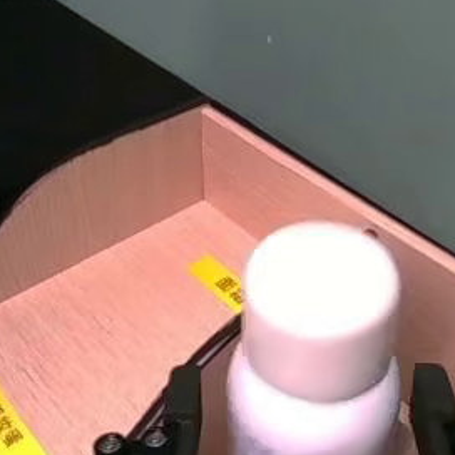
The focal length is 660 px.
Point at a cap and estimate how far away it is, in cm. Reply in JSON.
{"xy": [320, 278], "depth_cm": 14.3}
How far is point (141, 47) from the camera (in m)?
0.664
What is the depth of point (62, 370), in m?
0.250
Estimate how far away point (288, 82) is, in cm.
51.3
